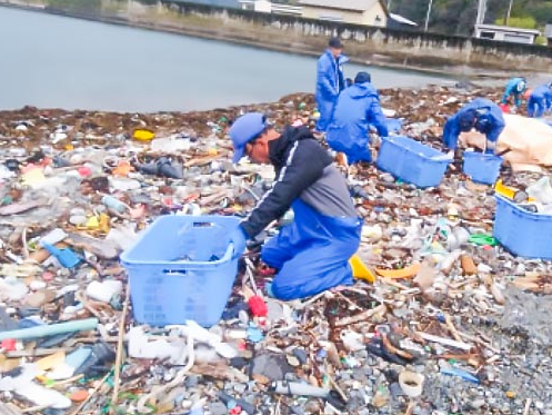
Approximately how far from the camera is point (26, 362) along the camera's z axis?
2.98 m

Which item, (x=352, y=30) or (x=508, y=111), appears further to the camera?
(x=352, y=30)

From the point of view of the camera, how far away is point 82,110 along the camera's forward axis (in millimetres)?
11099

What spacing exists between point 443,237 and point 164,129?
608 cm

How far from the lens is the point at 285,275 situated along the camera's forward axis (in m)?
3.65

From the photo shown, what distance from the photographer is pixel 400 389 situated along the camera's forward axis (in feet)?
9.87

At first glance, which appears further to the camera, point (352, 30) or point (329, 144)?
point (352, 30)

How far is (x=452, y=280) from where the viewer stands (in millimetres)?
4348

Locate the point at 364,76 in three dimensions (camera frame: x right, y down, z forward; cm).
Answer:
(123, -182, 723)

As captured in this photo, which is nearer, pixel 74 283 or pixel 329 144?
pixel 74 283

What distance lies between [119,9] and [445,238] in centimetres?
3877

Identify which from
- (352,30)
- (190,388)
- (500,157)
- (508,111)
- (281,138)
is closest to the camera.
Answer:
(190,388)

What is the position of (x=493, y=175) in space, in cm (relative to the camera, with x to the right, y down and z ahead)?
(294, -43, 705)

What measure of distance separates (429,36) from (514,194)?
2490 cm

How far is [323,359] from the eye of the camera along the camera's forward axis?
3199 mm

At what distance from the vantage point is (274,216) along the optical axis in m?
3.36

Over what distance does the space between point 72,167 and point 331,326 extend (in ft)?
14.4

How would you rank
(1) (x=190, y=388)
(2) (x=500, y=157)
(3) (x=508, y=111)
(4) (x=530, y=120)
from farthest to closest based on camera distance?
(3) (x=508, y=111) → (4) (x=530, y=120) → (2) (x=500, y=157) → (1) (x=190, y=388)

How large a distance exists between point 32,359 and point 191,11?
35.1 m

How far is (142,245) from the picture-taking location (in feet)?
11.3

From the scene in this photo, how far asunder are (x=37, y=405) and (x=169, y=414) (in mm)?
701

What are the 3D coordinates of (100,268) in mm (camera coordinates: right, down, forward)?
(-1396, 486, 4076)

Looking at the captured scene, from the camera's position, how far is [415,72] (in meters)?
27.4
